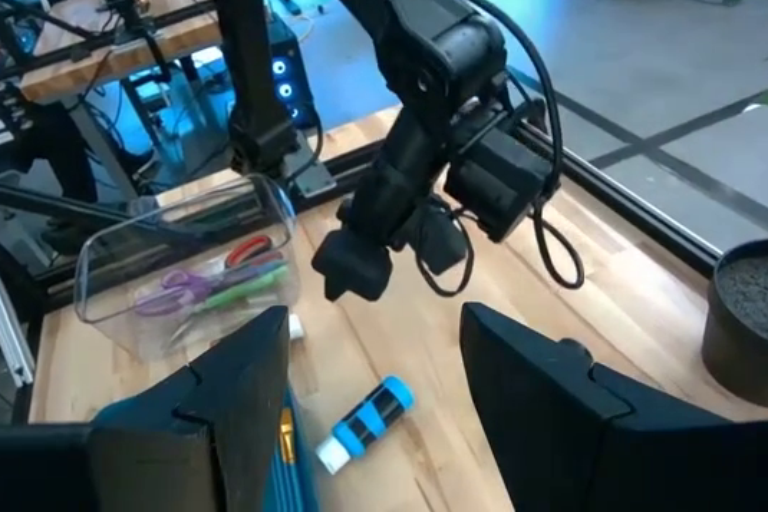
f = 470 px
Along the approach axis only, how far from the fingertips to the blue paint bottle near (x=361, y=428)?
About 23 centimetres
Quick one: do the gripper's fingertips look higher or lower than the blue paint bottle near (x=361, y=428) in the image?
Higher
